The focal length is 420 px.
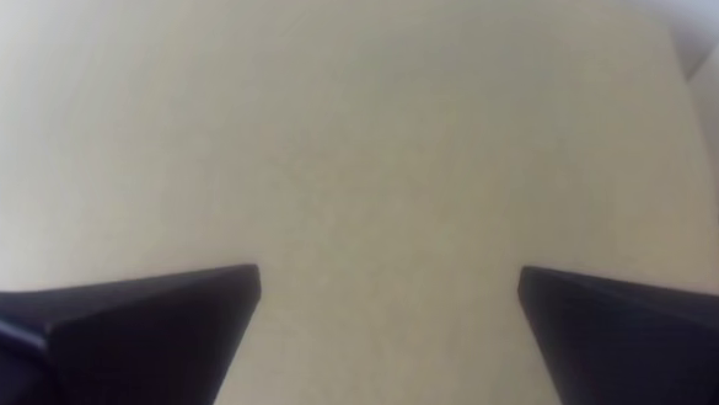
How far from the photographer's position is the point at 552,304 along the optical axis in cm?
8.6

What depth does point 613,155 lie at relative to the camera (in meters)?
0.302

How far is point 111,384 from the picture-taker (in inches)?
2.14

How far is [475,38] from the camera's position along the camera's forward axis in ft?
1.157

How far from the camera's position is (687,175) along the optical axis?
294mm

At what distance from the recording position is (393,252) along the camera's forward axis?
0.879ft

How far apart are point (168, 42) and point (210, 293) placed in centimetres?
34.6

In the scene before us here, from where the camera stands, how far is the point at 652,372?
0.173ft

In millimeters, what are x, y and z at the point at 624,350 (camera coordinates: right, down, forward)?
(46, 27, 60)

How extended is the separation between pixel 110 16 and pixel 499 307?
0.465 meters

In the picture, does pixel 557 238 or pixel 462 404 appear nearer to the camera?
pixel 462 404

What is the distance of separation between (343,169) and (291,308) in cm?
10.2

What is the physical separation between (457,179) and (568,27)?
229 millimetres

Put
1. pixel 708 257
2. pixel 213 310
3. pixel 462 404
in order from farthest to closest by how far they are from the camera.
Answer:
pixel 708 257 > pixel 462 404 > pixel 213 310

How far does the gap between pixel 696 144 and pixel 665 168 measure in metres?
0.062

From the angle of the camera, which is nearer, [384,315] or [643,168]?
[384,315]

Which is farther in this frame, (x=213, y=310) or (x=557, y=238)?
(x=557, y=238)

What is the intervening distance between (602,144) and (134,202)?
370mm

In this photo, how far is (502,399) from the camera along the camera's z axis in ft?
0.745

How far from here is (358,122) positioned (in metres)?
0.310

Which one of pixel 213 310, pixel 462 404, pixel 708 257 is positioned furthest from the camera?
pixel 708 257

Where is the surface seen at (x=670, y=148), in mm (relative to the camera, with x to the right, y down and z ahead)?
(281, -44, 306)

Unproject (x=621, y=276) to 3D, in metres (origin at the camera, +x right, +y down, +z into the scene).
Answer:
(0.185, 0.057, 0.258)
